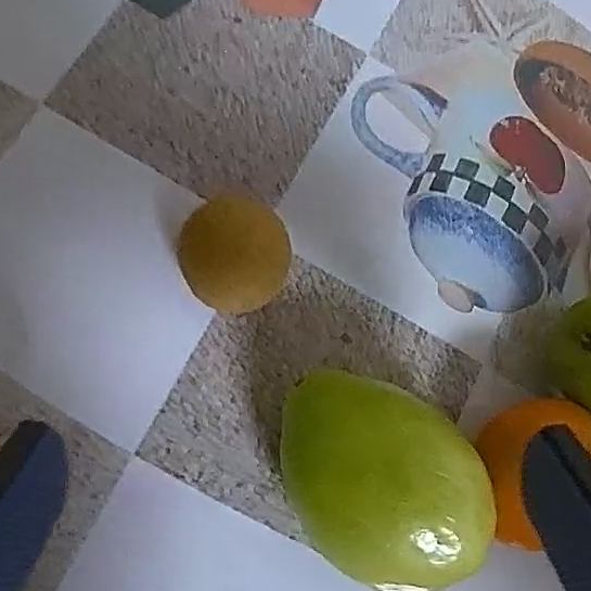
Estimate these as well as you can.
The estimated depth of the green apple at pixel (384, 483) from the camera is 12.0 centimetres.
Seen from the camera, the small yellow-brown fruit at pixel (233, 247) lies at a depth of 14.0 centimetres.
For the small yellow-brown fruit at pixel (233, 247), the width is 2.4 centimetres.
